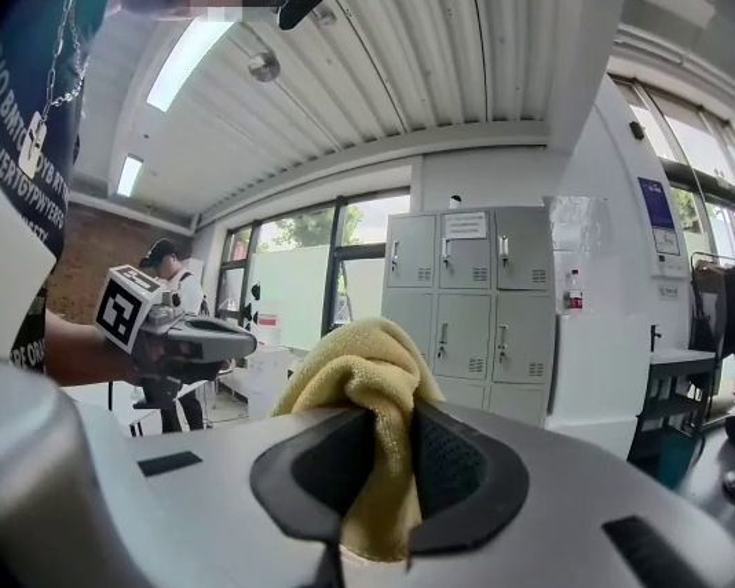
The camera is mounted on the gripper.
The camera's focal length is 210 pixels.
Q: Judging from the image, how far is the point at 354,277 from the yellow cloth @ 362,383 (feet)? Just the number.
A: 7.4
Q: Distance of the yellow cloth @ 362,383 from the lens (feet)? Just the number.
A: 0.3
Q: The point at 428,148 to the point at 441,238, how far (feet)? Just the number.
A: 3.8
Q: Distance to the point at 296,187 exceeds distance to the point at 428,148 by how much (feet)? Just the number.
A: 2.8
Q: Looking at this photo, would you say the point at 244,249 is nearer to the camera than the point at 441,238?
A: No
